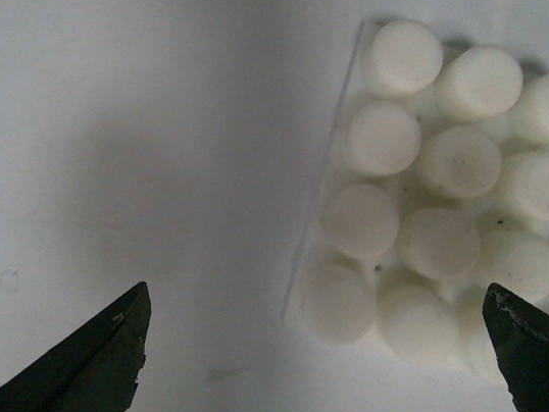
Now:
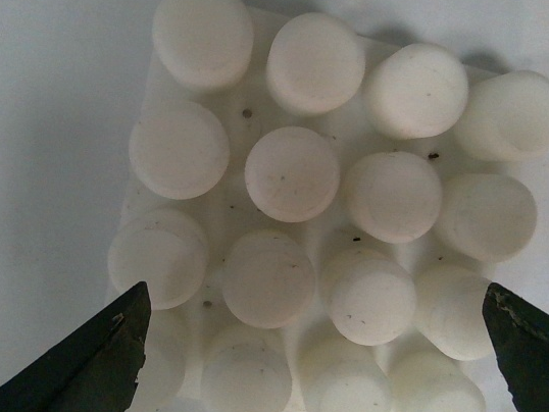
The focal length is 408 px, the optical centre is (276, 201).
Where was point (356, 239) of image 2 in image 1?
[500, 222]
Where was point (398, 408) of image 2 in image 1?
hidden
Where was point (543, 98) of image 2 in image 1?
out of view
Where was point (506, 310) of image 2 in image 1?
on the gripper
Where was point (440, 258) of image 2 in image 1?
out of view
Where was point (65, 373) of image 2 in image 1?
on the gripper
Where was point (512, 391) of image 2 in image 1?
on the gripper
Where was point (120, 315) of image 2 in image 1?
on the gripper
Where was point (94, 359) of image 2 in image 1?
on the gripper
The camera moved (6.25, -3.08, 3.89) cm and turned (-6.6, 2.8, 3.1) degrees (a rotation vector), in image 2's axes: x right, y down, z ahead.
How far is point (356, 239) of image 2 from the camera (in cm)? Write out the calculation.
Match in image 1: (500, 222)
Lens distortion: small
Without the rotation = (500, 222) rotated by (6.6, -2.8, -3.1) degrees = (475, 164)
Disparity in x = 475 - 356 = 119 px
Pixels from centre = 475 - 276 = 199 px
Depth = (focal length * move right - pixels from centre * move ahead) / disparity = (408 * 6.25 - 199 * 3.89) / 119 = (2550 - 774.11) / 119 = 1775.89 / 119 = 14.9 cm
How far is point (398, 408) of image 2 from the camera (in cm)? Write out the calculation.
Match in image 1: hidden, so can't triangulate
Depth by eye ~ 14.0 cm
